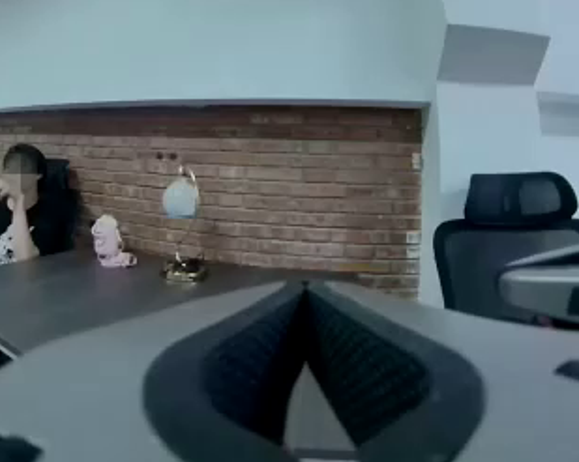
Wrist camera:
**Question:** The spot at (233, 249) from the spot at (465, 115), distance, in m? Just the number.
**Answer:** 1.029

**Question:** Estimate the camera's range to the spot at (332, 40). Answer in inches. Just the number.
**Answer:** 34.5

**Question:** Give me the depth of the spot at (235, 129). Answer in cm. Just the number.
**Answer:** 112.6

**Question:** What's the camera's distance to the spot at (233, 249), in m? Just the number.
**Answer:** 1.199

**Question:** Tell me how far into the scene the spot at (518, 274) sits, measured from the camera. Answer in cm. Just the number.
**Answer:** 16.5

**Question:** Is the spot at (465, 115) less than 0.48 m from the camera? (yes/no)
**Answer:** no

